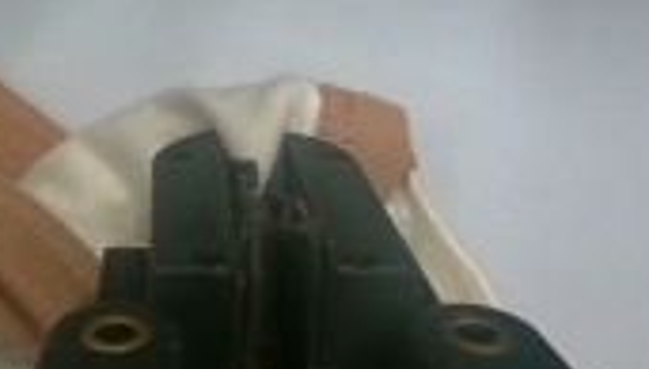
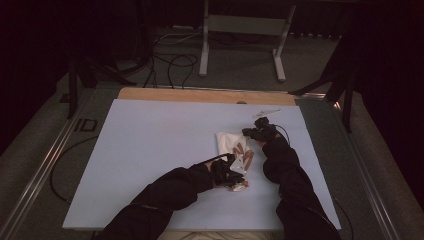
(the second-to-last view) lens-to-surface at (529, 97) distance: 14.4 cm
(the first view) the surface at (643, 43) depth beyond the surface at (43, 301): 5.3 cm
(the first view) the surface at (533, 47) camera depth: 14.7 cm
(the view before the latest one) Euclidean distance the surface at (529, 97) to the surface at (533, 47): 1.0 cm
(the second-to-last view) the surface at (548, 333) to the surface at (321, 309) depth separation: 4.9 cm
